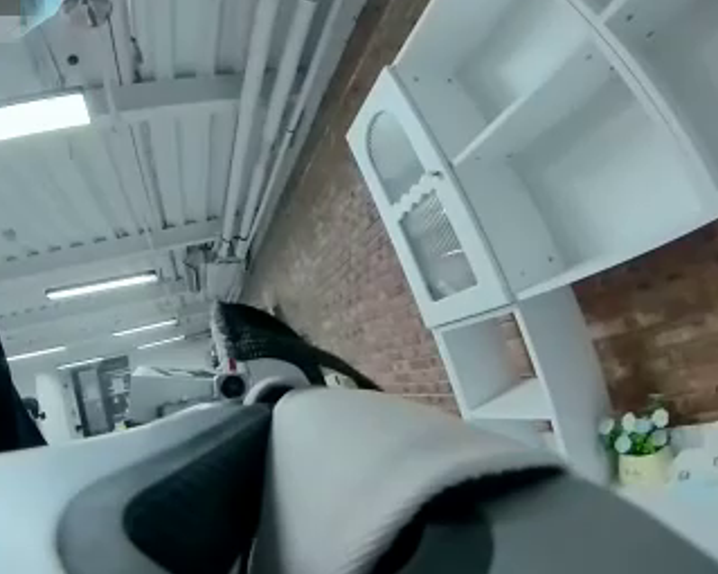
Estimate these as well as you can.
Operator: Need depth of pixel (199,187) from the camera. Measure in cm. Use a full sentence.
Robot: The distance from the camera to pixel (199,187) is 263.1 centimeters.
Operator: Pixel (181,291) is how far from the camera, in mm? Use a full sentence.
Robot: Along the camera's viewing axis, pixel (181,291) is 3639 millimeters out.
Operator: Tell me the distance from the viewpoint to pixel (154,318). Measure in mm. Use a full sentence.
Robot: Pixel (154,318) sits 3737 millimeters from the camera.
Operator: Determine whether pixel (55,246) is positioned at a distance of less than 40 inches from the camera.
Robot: nope
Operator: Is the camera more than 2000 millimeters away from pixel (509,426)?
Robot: nope
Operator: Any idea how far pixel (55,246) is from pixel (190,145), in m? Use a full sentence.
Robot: A straight line from pixel (55,246) to pixel (190,145) would be 1.894 meters long.
